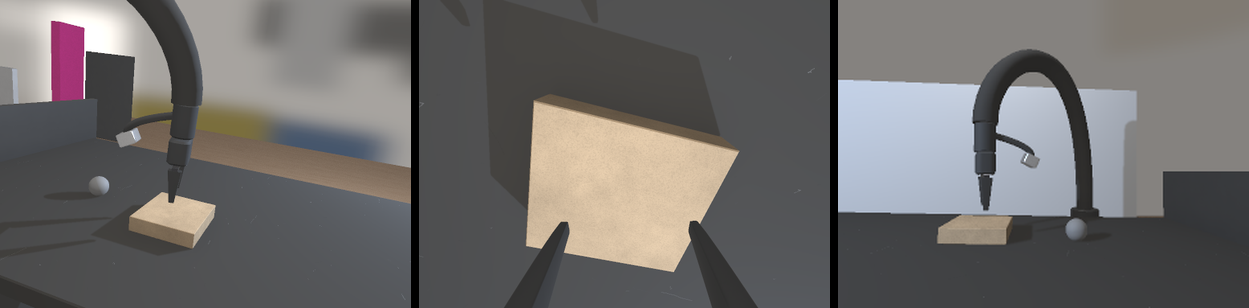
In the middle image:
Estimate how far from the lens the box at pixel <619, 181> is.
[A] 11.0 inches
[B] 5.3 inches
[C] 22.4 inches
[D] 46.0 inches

B

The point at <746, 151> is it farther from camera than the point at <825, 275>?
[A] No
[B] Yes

A

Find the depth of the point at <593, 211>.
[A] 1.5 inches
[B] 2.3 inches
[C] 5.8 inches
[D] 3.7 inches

C

